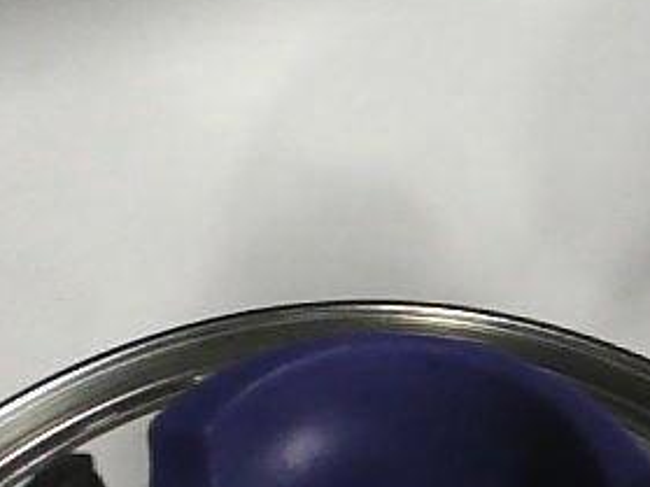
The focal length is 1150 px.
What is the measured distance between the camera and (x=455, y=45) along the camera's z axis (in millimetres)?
372

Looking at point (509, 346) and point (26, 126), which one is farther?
point (26, 126)

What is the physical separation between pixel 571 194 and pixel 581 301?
0.202ft

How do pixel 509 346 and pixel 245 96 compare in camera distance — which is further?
pixel 245 96

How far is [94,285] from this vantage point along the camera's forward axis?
354 mm

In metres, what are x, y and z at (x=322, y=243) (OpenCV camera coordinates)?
(-0.001, 0.000, 0.392)

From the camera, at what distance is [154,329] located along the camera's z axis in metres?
0.376

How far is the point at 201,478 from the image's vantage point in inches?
4.94

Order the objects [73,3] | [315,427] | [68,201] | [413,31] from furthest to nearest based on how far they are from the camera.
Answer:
[413,31]
[68,201]
[73,3]
[315,427]

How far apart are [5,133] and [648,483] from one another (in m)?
0.231

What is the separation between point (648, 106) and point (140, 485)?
0.985 ft

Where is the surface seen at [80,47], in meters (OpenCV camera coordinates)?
(-0.065, -0.052, 0.309)

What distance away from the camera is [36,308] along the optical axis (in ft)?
1.144

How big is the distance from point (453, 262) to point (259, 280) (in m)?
0.082

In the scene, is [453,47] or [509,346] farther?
[453,47]

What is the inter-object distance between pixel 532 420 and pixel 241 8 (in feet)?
0.716

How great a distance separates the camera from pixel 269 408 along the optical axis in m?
0.133

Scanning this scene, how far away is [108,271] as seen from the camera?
0.354m

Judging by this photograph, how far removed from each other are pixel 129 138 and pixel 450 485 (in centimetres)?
22.0

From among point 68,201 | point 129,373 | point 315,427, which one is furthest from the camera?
point 68,201

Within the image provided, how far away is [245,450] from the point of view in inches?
5.10

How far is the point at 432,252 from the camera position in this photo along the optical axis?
42.1 centimetres

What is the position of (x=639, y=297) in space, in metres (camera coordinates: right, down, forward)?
(0.139, 0.024, 0.502)
